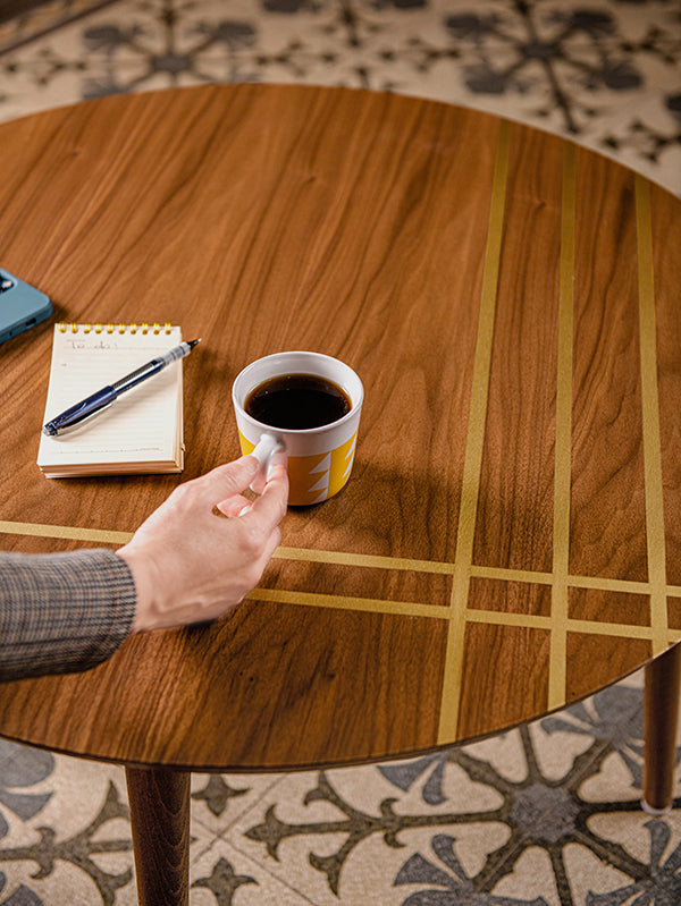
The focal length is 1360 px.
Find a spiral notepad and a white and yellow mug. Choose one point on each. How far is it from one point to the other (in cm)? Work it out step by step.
Spiral notepad: at (128, 415), depth ≈ 101.0 cm
White and yellow mug: at (308, 443), depth ≈ 91.0 cm
Difference across the image ≈ 13.7 cm
Depth difference = 101.0 - 91.0 = 10.0 cm
Distance = √(difference across the image² + depth difference²) = √(13.7² + 10.0²) = 17.0 cm
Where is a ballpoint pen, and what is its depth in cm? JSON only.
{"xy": [114, 391], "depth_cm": 101.2}
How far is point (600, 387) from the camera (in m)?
1.052
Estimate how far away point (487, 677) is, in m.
0.874
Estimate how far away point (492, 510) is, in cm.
96.4
